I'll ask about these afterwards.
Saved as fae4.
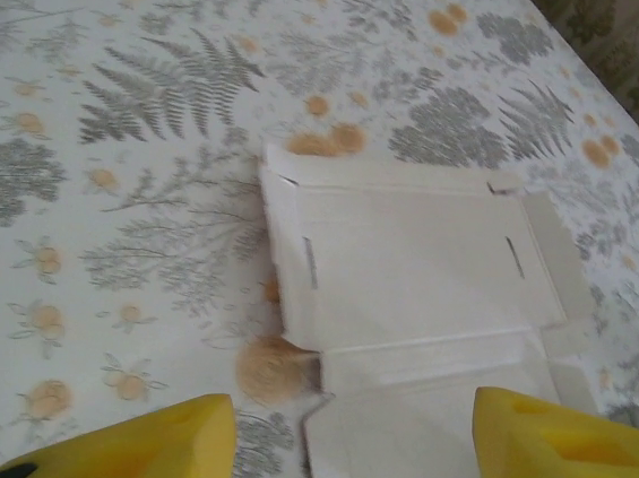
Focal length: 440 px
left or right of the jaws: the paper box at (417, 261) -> I'm going with right.
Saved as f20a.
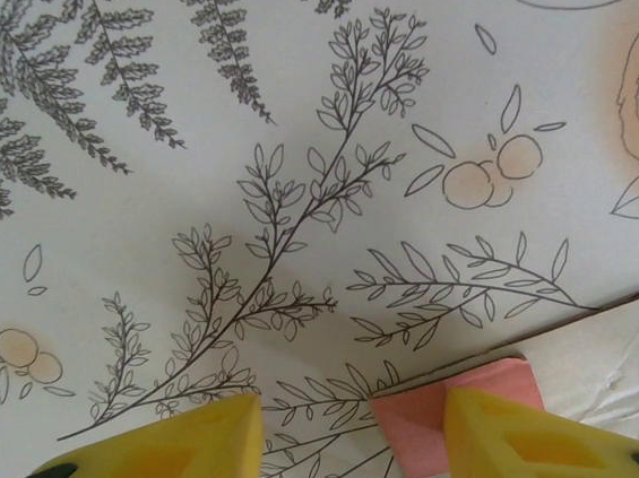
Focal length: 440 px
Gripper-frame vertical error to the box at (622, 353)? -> Target offset 0.5 inches up.
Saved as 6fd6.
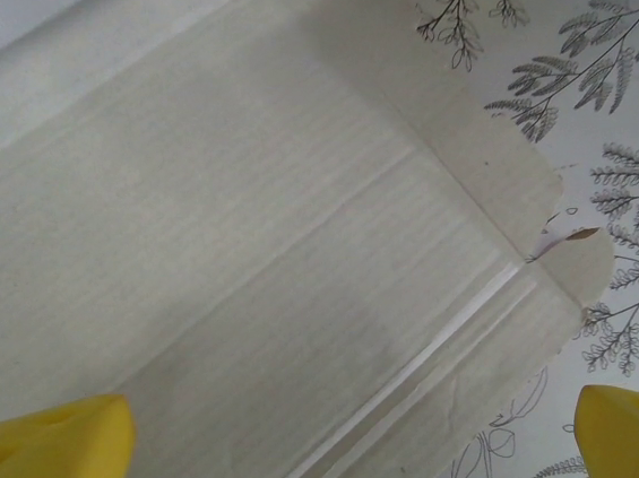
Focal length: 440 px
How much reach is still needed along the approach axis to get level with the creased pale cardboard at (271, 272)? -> The creased pale cardboard at (271, 272) is 2.0 inches ahead.
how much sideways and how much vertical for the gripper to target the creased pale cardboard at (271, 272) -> Move 0.9 inches to the left and 0.2 inches up to align with the creased pale cardboard at (271, 272).
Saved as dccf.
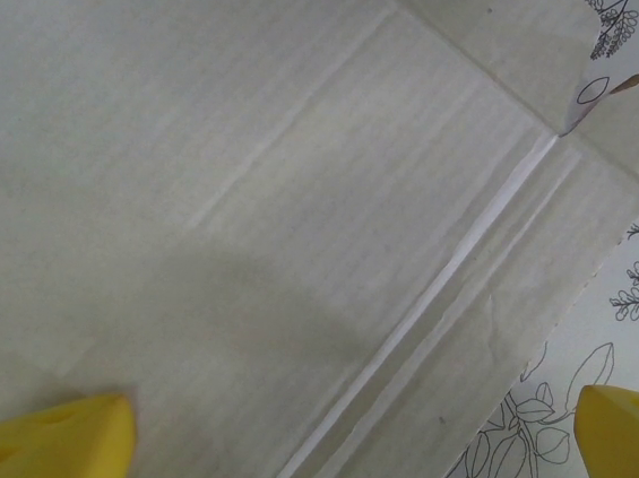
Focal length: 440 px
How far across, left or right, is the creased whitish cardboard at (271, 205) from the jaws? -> Maybe 0.7 inches to the left.
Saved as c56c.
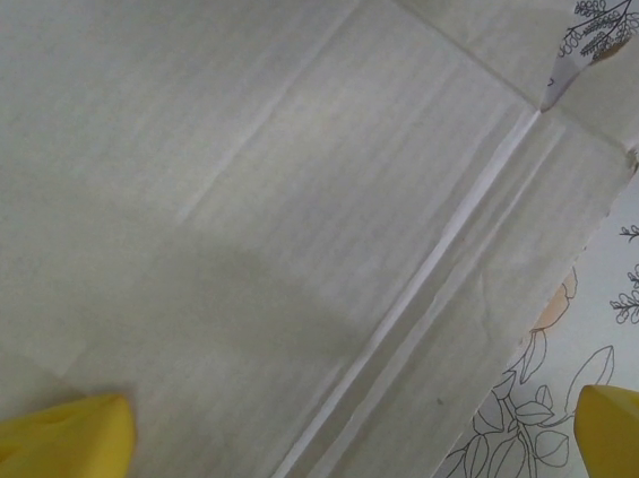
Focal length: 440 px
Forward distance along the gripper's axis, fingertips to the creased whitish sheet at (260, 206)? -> About 1.2 inches, forward only.
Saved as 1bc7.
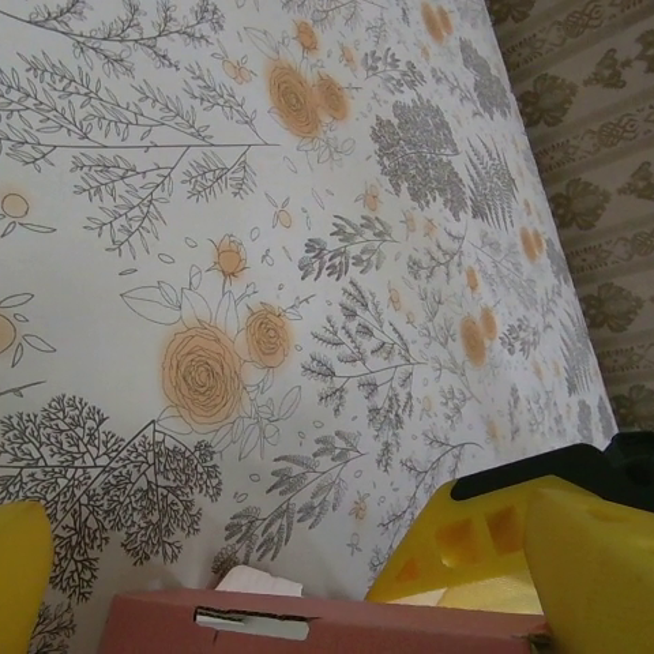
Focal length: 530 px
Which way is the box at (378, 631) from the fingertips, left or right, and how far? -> Best guess: 0.7 inches to the right.
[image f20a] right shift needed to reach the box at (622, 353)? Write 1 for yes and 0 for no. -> 1
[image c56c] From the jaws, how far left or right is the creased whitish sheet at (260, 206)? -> For the creased whitish sheet at (260, 206): 0.8 inches to the left.
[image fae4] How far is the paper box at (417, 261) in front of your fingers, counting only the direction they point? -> 9.6 inches ahead.
